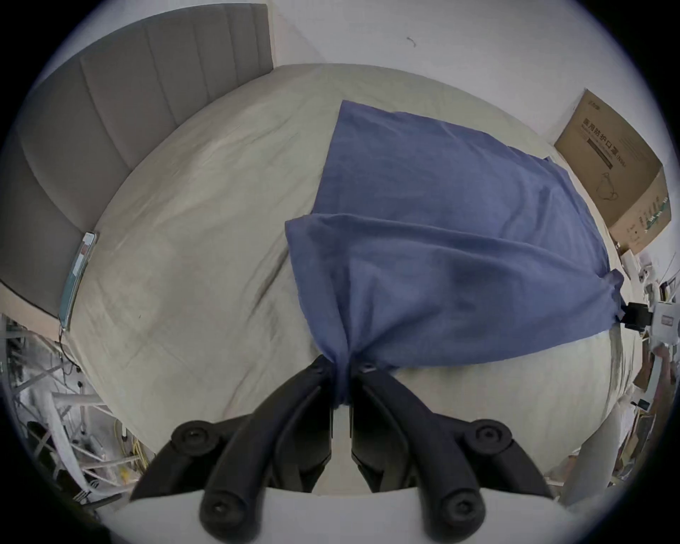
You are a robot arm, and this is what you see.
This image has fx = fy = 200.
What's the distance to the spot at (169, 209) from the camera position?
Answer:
It's 171 mm away.
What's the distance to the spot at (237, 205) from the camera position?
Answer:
It's 170 mm away.
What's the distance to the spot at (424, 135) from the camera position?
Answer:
It's 229 mm away.
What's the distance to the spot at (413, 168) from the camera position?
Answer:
It's 199 mm away.
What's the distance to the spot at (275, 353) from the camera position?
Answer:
It's 121 mm away.
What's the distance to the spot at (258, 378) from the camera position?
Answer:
It's 114 mm away.
